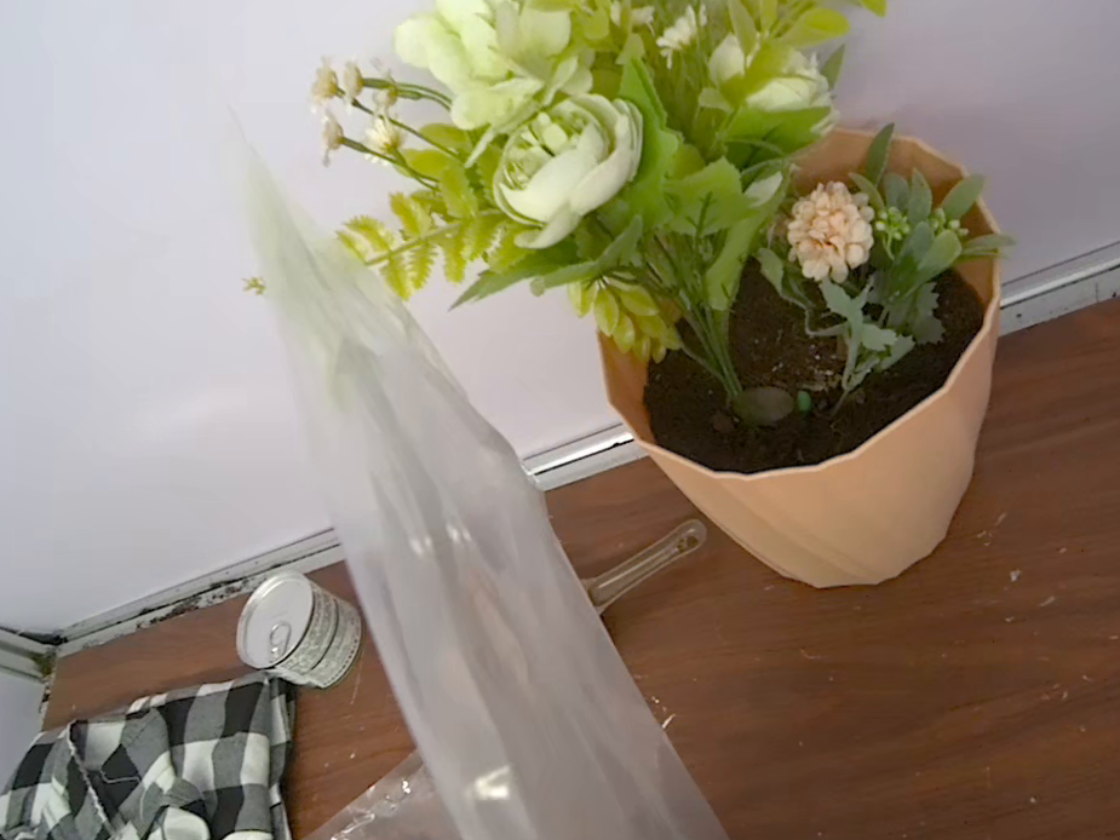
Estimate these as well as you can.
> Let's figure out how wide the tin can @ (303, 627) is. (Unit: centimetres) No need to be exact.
Best guess: 10 centimetres.
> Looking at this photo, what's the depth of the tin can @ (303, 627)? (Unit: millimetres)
Roughly 645 millimetres.
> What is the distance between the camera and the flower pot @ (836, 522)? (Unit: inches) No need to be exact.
17 inches or so.
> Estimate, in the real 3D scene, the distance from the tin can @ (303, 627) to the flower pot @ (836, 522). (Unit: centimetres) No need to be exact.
Roughly 42 centimetres in a straight line.
